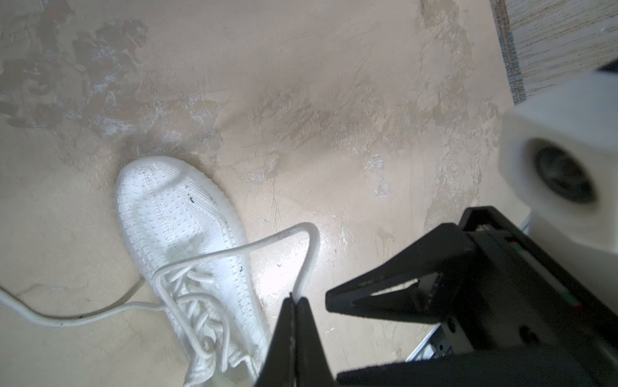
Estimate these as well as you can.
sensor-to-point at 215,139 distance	8.7 inches.
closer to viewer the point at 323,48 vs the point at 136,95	The point at 136,95.
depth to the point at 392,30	11.2 inches.
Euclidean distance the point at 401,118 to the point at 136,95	12.2 inches.
